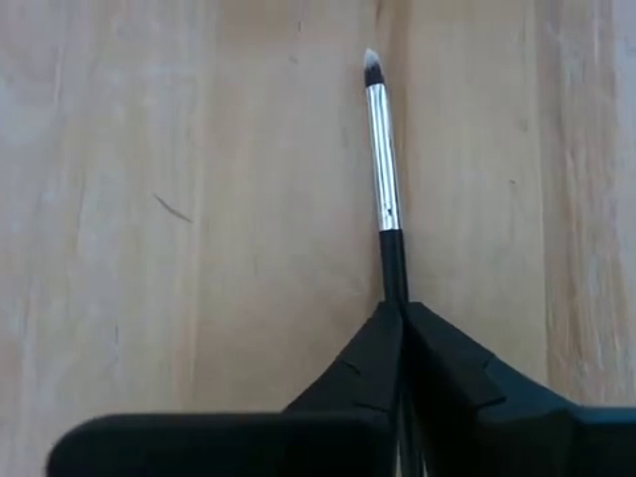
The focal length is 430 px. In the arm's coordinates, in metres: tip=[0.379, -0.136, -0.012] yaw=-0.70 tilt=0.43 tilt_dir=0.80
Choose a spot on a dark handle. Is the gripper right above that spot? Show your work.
Dark handle: pixel (391, 270)
Spot straight below the gripper: (393, 319)
Error right in the picture ≈ -0.002 m
Error up in the picture ≈ 0.013 m
Picture right, in the arm's axes = (cos(yaw), sin(yaw)) = (cos(-0.70), sin(-0.70)) = (0.765, -0.644)
Picture up, in the arm's axes = (-sin(yaw), cos(yaw)) = (0.644, 0.765)
Move = error right * picture right + error up * picture up = -0.002 * (0.765, -0.644) + 0.013 * (0.644, 0.765) = (0.007, 0.011) m
New position = tip + move = (0.379, -0.136) + (0.007, 0.011) = (0.386, -0.125) m
Length of the move = sqrt(0.007^2 + 0.011^2) = 0.013 m
Lined up (within 0.02 m)? 0.013 < 0.02, so yes
